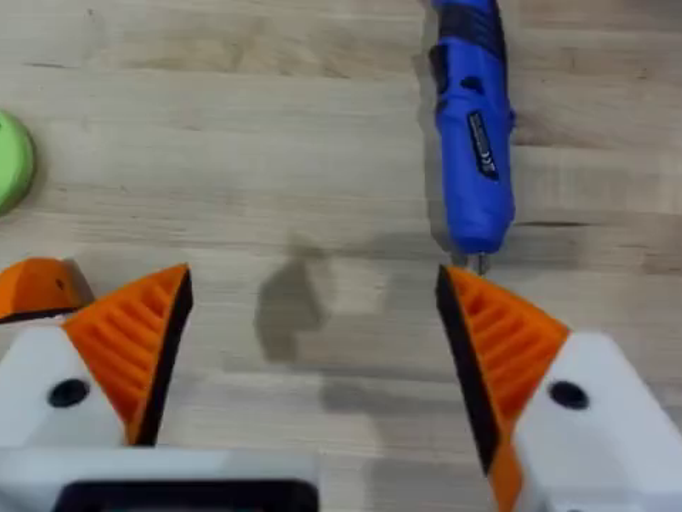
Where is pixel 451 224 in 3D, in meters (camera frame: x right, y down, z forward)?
(0.076, -0.022, 0.365)

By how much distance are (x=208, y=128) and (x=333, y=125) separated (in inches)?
3.78

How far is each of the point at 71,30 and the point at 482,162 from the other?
1.075 feet

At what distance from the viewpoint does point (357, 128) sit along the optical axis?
15.61 inches

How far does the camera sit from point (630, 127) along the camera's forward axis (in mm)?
403

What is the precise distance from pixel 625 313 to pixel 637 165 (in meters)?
0.111

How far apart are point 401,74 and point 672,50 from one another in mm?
206

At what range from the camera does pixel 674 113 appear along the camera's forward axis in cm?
40.5

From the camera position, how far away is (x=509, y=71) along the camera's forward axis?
1.319 ft

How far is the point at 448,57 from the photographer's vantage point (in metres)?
0.368

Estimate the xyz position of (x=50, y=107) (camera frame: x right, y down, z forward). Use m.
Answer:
(-0.226, -0.115, 0.389)

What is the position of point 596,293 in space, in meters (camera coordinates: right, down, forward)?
(0.189, 0.028, 0.398)

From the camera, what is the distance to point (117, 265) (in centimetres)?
38.7

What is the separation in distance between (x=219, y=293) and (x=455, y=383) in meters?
0.188

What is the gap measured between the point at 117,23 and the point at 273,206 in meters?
0.190

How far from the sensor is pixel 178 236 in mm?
389

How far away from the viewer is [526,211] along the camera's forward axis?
398 millimetres

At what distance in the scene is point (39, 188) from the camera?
38.6 centimetres
